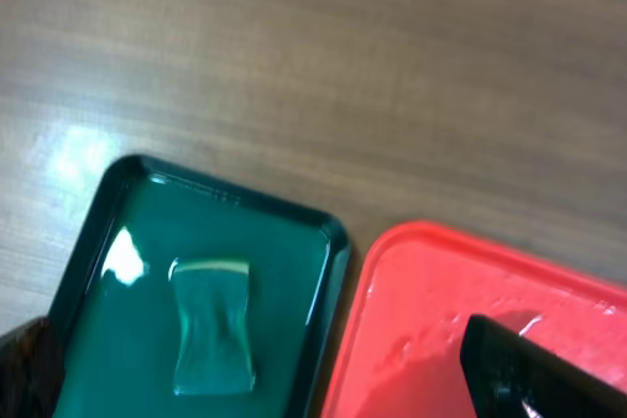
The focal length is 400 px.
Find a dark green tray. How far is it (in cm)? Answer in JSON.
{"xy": [192, 218], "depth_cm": 32.4}
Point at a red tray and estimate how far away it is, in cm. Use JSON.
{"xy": [439, 275], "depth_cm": 32.6}
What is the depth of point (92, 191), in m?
0.33
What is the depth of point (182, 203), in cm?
32.6
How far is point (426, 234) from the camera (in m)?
0.32
